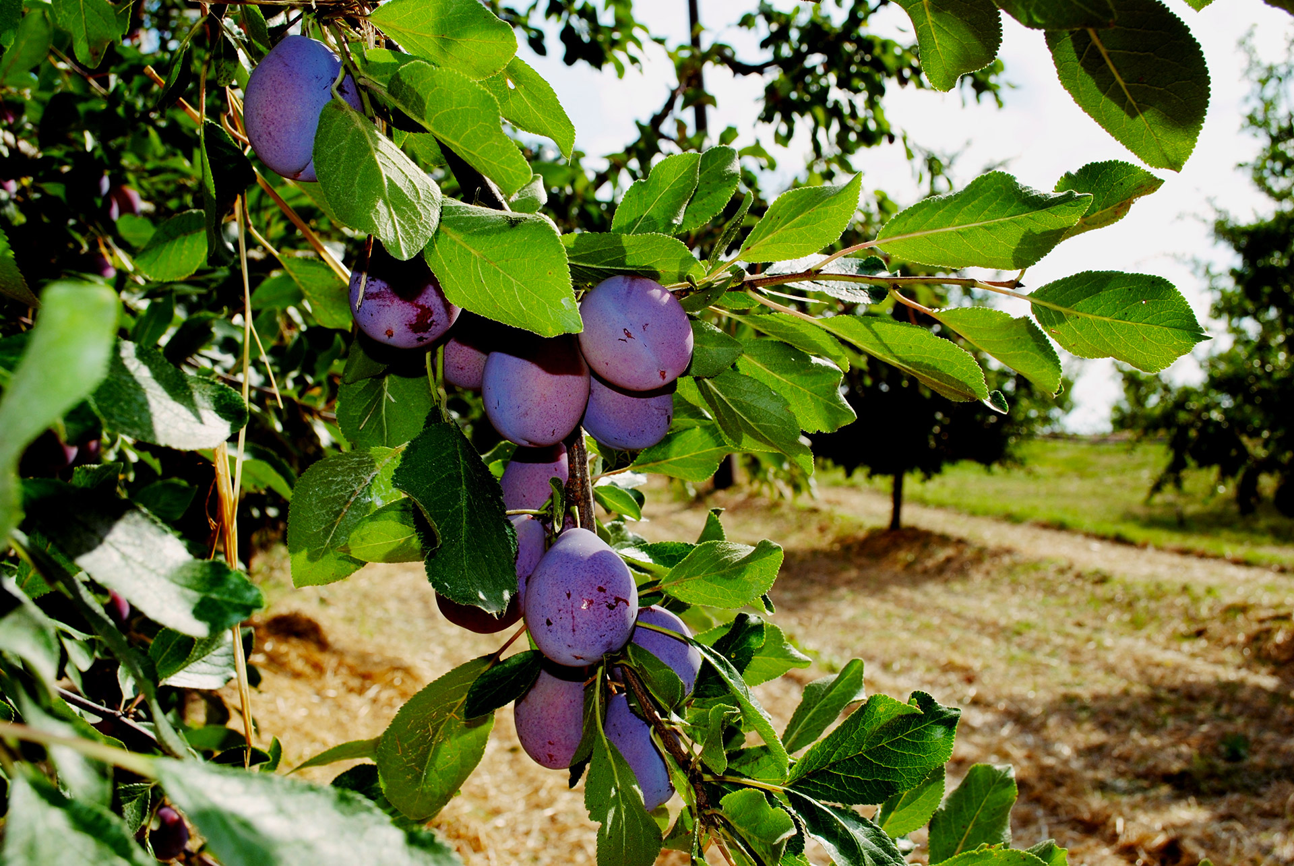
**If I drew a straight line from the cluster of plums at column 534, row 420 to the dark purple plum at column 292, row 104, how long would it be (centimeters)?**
14.2

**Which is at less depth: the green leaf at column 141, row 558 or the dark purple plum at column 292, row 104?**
green leaf

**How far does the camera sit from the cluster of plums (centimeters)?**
41.2

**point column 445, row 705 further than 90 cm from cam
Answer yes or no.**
no

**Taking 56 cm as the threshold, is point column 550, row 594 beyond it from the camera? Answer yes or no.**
no

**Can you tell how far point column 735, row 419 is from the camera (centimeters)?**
43.8

